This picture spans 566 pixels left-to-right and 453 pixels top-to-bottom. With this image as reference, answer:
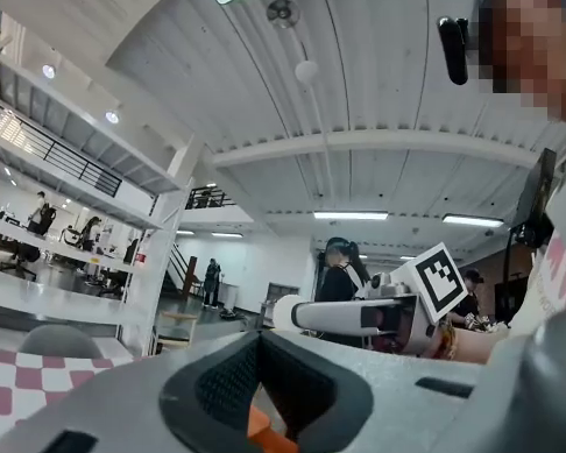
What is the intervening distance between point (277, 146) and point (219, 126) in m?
0.799

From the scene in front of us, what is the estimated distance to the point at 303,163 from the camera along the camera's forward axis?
2.555 metres

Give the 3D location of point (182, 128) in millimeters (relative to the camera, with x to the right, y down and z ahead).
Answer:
(-1274, -1333, 1955)

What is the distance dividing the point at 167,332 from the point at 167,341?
103 millimetres

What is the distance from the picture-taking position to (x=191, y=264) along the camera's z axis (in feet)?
14.005

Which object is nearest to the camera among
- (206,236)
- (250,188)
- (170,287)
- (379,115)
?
(379,115)

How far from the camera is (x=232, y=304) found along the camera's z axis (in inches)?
174.46

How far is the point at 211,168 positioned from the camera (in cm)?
254.7

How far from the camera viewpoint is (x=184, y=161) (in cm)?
198.9

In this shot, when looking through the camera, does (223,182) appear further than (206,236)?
No

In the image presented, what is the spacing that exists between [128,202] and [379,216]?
7.224 meters

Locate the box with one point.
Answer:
(271,452)

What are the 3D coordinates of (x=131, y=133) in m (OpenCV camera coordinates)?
(-4.849, -3.278, 4.234)

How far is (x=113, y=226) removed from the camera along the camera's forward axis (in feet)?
12.147

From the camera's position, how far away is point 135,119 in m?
4.233

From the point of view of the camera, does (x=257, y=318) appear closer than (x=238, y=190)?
No

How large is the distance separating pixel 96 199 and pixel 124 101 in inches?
48.40

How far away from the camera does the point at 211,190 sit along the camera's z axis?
18.366ft
